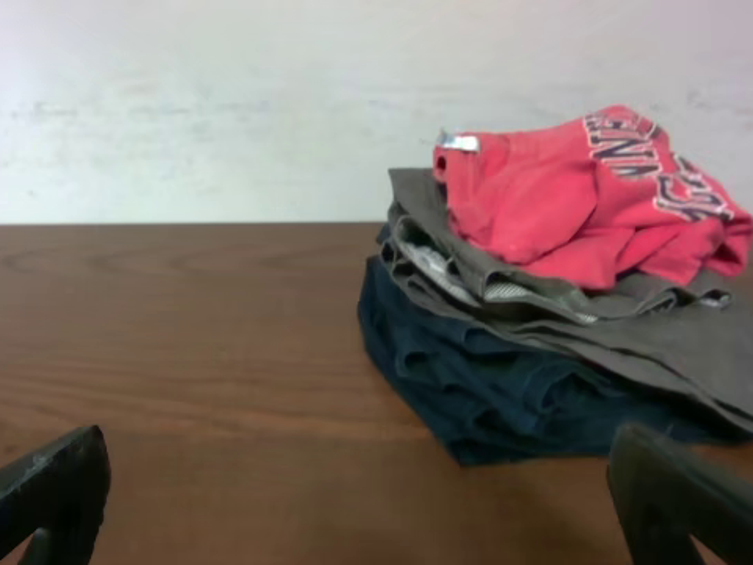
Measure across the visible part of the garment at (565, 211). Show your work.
Actual size ≈ 17.6 cm
Edges: (457, 232), (717, 182)
Size in pixels = √((717 − 457)² + (232 − 182)²) = 265 px
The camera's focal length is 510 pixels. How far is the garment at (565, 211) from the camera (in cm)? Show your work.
Depth = focal length × actual size / size in pixels = 510 × 17.6 / 265 = 33.9 cm
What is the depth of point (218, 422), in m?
0.345
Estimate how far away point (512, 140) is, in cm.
41.7
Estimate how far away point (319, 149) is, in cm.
58.9
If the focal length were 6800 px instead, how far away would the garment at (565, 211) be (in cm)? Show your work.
Depth = focal length × actual size / size in pixels = 6800 × 17.6 / 265 = 451.6 cm
